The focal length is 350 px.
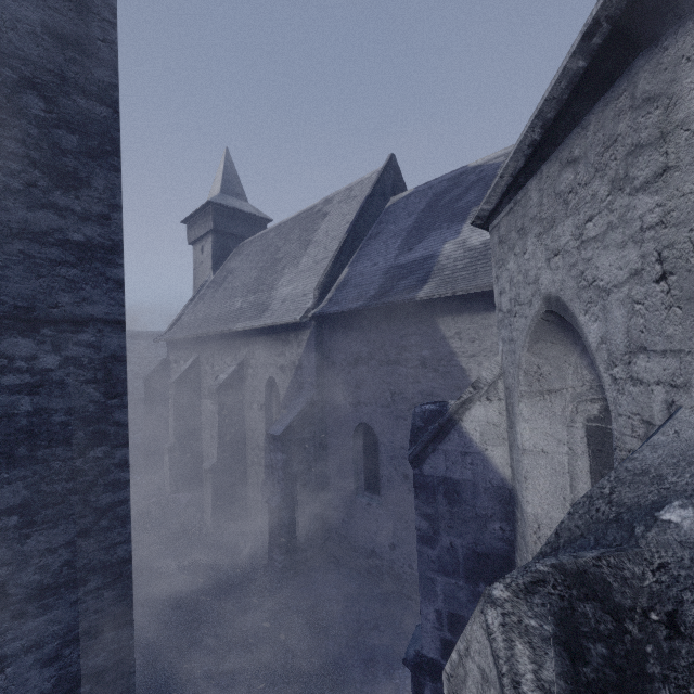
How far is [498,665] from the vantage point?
0.96 meters

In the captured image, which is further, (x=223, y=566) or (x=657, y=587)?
(x=223, y=566)

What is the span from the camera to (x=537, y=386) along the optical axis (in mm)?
3123

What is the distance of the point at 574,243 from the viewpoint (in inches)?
88.4

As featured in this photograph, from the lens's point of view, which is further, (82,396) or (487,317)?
(487,317)

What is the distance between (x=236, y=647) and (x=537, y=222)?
9.22 metres

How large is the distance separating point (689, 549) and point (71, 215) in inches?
182

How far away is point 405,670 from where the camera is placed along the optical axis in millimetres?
6664

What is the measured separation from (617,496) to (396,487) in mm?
7837

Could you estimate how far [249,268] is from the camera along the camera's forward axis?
56.5 ft

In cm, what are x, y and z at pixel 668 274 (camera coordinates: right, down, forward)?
(145, -32, 156)

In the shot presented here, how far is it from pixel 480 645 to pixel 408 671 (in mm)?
7735

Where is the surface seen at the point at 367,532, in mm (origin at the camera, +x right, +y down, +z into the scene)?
(542, 5020, 9367)

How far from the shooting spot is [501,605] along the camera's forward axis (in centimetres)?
101

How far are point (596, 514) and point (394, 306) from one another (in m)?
7.41

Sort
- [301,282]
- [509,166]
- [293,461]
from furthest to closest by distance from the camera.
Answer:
[301,282] → [293,461] → [509,166]

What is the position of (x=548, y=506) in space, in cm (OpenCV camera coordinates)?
(180, 143, 311)

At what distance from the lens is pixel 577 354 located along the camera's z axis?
9.30 feet

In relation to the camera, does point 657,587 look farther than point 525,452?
No

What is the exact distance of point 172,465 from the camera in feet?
50.8

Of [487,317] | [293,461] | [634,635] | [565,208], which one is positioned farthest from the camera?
[293,461]

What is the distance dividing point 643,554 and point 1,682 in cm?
468

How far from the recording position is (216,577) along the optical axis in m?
9.19
